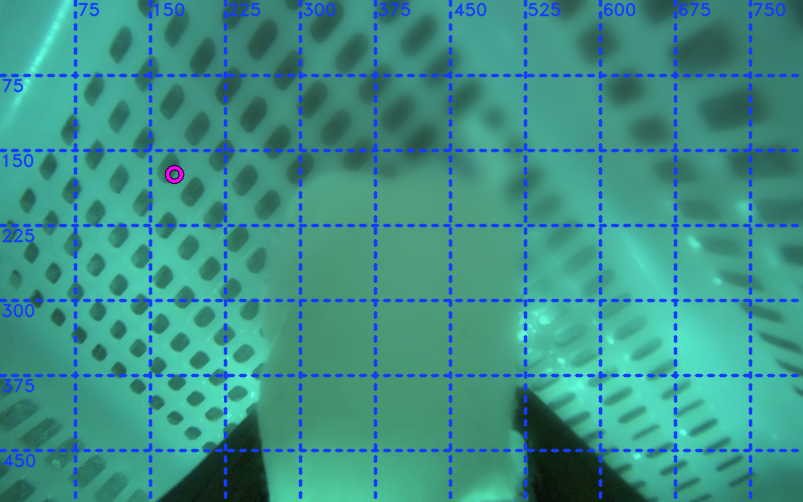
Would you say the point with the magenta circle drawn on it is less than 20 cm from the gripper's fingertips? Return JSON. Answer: {"result": true}
